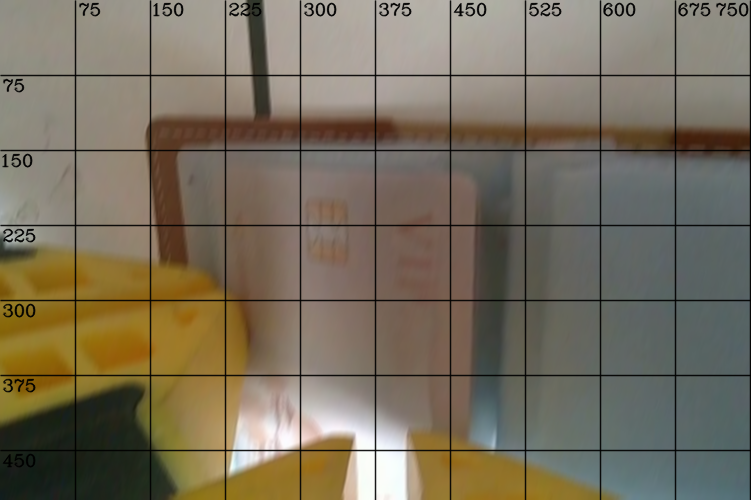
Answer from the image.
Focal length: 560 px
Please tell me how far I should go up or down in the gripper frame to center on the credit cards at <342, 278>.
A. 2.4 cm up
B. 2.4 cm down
A
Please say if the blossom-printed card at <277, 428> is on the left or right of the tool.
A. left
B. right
A
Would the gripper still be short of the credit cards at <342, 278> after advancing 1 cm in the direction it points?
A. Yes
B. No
A
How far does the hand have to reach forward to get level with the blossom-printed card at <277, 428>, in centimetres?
2.3 cm.
